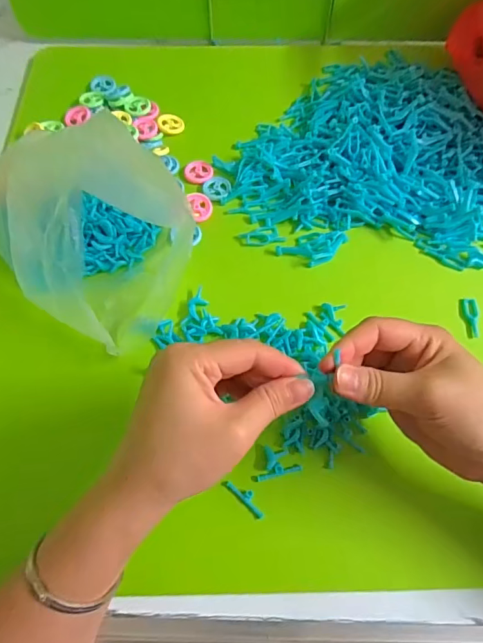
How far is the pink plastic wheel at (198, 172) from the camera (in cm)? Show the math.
Edges: (183, 172), (213, 172)
True size: about 3.1 cm
Size in pixels = 213 - 183 = 30 px
Focal length: about 450 px
Distance from the camera = focal length * true size / size in pixels = 450 * 3.1 / 30 = 46.5 cm
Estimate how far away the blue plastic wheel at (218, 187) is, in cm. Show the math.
Edges: (202, 189), (231, 189)
True size: about 2.9 cm
Size in pixels = 231 - 202 = 29 px
Distance from the camera = focal length * true size / size in pixels = 450 * 2.9 / 29 = 45.0 cm
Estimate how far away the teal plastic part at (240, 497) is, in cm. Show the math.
Edges: (224, 481), (262, 518)
True size: about 3.8 cm
Size in pixels = sqrt((262 - 224)^2 + (518 - 481)^2) = 53 px
Distance from the camera = focal length * true size / size in pixels = 450 * 3.8 / 53 = 32.3 cm
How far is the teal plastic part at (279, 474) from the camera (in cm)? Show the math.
Edges: (252, 480), (301, 466)
True size: about 3.7 cm
Size in pixels = sqrt((301 - 252)^2 + (480 - 466)^2) = 51 px
Distance from the camera = focal length * true size / size in pixels = 450 * 3.7 / 51 = 32.6 cm
